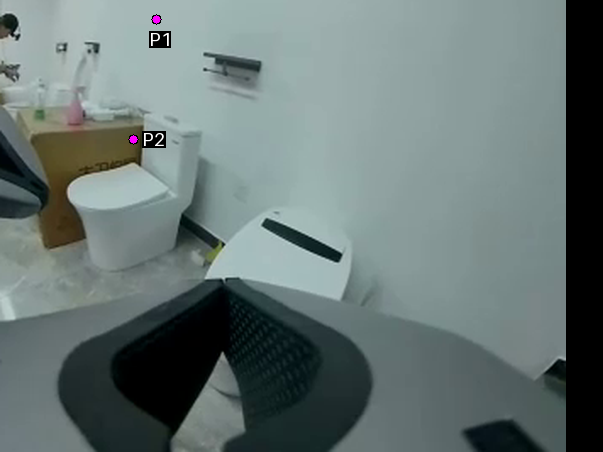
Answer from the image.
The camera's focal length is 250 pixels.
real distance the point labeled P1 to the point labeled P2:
867 millimeters.
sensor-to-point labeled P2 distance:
1178 millimeters.
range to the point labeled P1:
1141 millimeters.
